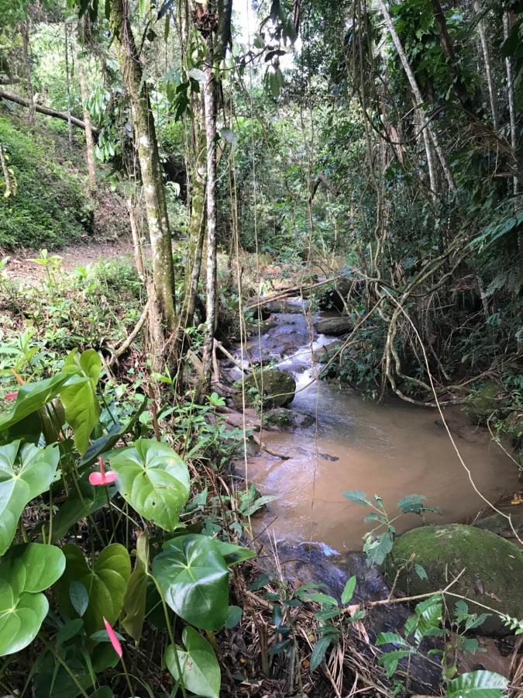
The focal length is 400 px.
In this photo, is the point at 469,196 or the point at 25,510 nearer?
the point at 25,510

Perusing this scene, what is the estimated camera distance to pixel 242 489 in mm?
2721

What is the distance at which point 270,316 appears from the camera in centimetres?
804

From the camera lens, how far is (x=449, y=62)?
323 centimetres

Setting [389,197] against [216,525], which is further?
[389,197]

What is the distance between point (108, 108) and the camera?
12.9 ft

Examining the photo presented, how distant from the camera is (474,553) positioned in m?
2.22

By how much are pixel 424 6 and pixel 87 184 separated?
242 inches

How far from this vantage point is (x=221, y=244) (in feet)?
28.1

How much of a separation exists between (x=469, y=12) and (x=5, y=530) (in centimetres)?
502

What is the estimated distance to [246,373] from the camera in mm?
4766

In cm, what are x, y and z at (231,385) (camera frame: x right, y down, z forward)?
(-35, 42, 463)

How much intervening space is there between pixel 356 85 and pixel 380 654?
273 centimetres

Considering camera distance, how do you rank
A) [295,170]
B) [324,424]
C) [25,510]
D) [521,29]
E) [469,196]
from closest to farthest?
[25,510] → [521,29] → [469,196] → [324,424] → [295,170]

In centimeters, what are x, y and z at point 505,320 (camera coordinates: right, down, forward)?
(239, -28, 394)

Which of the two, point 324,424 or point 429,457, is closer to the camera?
point 429,457

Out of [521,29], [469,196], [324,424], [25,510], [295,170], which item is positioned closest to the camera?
[25,510]

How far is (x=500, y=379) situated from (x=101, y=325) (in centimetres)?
385

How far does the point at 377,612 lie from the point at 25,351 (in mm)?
2211

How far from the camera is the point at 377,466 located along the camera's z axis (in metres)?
3.61

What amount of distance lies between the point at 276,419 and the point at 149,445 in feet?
10.4

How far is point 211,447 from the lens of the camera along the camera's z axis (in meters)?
2.57

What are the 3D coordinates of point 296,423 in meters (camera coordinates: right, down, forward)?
(0.37, 0.80, 4.29)
